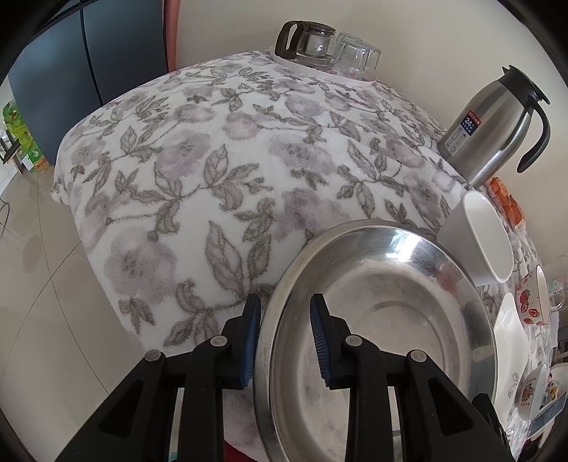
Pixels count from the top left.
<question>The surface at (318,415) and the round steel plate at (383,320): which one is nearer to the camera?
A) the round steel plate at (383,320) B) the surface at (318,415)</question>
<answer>B</answer>
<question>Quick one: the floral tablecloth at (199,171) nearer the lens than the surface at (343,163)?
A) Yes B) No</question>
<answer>A</answer>
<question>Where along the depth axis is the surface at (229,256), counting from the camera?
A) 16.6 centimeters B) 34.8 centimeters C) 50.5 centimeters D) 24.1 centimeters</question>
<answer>A</answer>
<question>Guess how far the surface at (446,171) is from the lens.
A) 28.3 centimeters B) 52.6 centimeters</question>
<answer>A</answer>
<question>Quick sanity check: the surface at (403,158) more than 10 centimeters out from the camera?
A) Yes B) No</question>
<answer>A</answer>
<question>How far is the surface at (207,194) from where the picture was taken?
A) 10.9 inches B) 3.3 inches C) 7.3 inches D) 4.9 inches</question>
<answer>C</answer>
